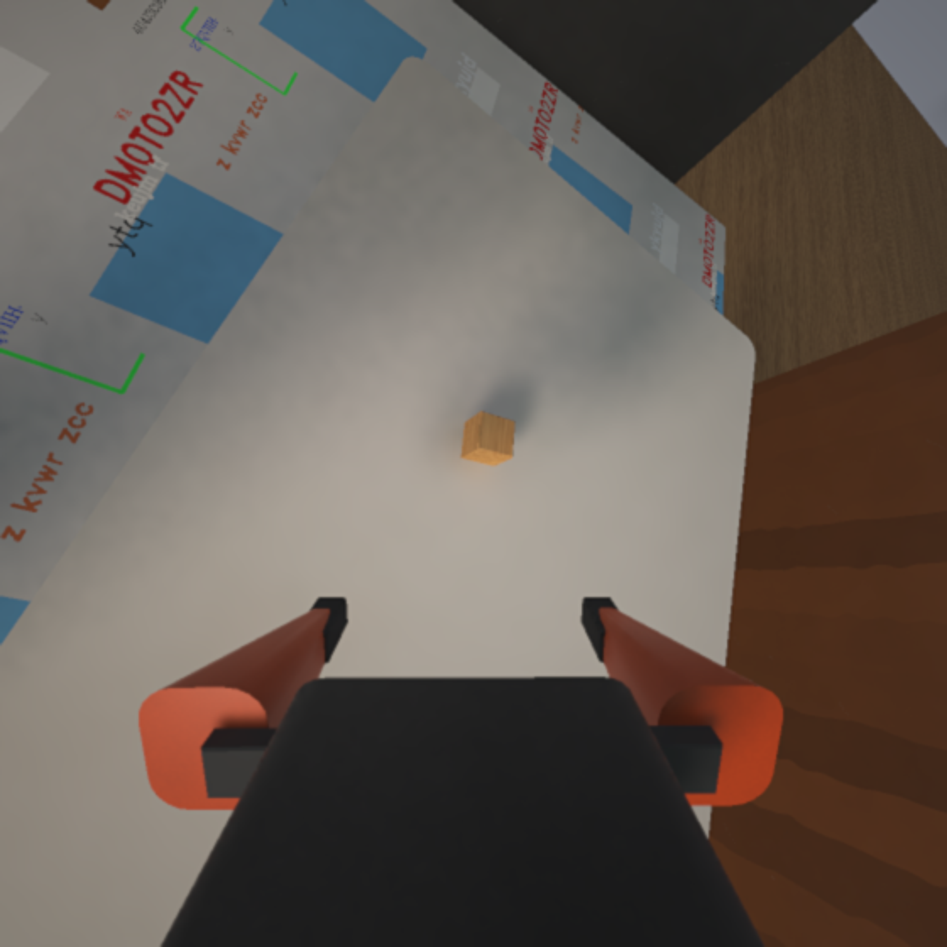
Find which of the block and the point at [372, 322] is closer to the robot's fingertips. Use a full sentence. Of the block and the point at [372, 322], the fingers are closer to the block.
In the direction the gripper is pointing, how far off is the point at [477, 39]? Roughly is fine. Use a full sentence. The along-axis distance from the fingertips to the point at [477, 39] works out to 28 cm.
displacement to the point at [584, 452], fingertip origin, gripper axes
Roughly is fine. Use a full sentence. Your fingertips get to the point at [584, 452] if you move the hand 8 cm to the right, 3 cm up and 17 cm forward.
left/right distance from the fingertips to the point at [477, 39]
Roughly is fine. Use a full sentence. The side-to-side move that centers the gripper on the point at [477, 39] is 1 cm to the right.
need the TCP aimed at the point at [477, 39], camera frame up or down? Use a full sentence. To line up on the point at [477, 39], the camera view shows the gripper should go up.
